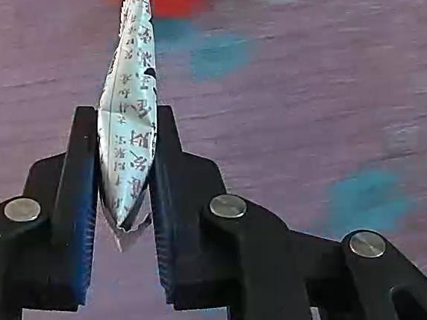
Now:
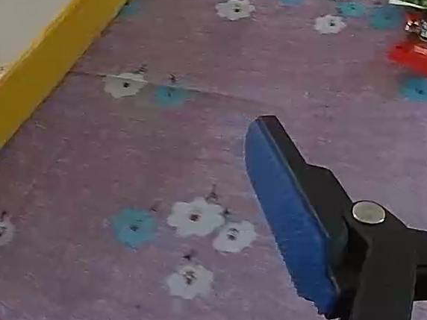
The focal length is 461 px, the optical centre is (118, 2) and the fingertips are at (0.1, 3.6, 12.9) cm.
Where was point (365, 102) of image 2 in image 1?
[84, 72]
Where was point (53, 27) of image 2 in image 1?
out of view
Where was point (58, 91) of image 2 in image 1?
out of view
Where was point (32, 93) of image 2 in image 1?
out of view
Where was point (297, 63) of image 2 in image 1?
[20, 30]
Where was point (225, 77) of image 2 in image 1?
out of view
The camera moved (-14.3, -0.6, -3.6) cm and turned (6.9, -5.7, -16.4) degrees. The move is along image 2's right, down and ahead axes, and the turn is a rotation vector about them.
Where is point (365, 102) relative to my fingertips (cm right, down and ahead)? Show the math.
In image 1: (84, 72)
Lens distortion: too large to triangulate
Depth ≈ 22.8 cm
Right of the camera ≈ 13.9 cm
Down from the camera ≈ 5.6 cm
From the fingertips = (right, down, depth) - fingertips = (13.9, 5.6, 22.8) - (0.1, 3.6, 12.9) = (13.8, 2.0, 9.9) cm
Between the fingers? no
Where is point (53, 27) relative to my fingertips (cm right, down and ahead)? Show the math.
In image 1: out of view, so can't triangulate
Depth ≈ 28.5 cm
Right of the camera = (x - centre x) × depth / focal length = (53 - 118) × 28.5 / 461 = -4.0 cm
Down from the camera = (y - centre y) × depth / focal length = (27 - 2) × 28.5 / 461 = 1.5 cm
From the fingertips = (right, down, depth) - fingertips = (-4.0, 1.5, 28.5) - (0.1, 3.6, 12.9) = (-4.1, -2.1, 15.6) cm
Between the fingers? no
